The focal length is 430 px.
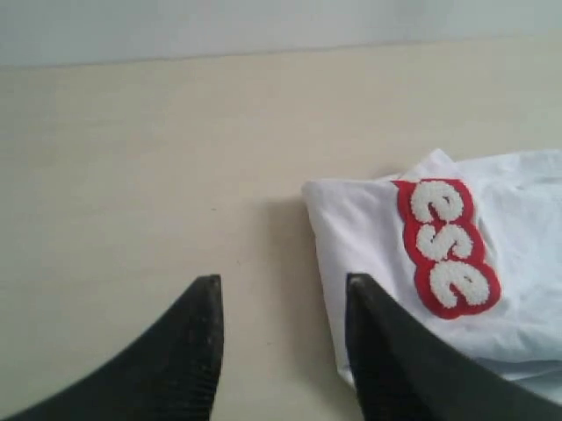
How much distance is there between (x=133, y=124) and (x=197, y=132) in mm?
68

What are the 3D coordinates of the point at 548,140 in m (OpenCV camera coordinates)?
(0.318, -0.060, 0.517)

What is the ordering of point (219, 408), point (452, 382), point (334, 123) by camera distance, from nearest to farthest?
point (452, 382)
point (219, 408)
point (334, 123)

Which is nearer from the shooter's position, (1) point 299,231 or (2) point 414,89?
(1) point 299,231

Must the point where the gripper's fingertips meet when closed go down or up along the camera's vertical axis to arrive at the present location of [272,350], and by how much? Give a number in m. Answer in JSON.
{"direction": "down", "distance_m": 0.095}

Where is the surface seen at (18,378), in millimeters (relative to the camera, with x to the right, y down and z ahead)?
(-187, 135, 313)

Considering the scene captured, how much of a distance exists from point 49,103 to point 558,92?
624 mm

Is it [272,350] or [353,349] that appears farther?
[272,350]

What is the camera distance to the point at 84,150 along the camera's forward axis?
0.439 meters

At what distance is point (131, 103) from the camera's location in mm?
482

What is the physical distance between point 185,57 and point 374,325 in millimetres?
504

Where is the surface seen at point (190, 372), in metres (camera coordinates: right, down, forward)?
(-0.017, 0.035, 0.084)

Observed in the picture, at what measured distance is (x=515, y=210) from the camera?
0.407m

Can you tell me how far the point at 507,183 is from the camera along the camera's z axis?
0.429m

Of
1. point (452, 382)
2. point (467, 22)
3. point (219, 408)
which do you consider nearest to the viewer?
point (452, 382)

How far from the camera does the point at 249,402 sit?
1.052 feet

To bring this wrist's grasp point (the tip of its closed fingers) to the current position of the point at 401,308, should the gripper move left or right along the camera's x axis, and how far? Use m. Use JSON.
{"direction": "right", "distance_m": 0.025}

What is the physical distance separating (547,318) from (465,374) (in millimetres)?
343

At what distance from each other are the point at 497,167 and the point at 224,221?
0.300 m

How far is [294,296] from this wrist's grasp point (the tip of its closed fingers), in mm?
260

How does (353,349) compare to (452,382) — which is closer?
(452,382)

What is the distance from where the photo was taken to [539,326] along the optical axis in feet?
1.121

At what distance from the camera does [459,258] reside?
1.207 feet

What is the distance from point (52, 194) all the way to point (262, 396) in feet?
0.860

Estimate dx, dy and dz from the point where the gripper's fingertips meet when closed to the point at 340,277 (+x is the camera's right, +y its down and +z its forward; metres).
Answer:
(0.048, 0.039, 0.235)

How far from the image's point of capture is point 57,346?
0.329 m

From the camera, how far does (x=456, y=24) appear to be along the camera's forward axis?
0.598 m
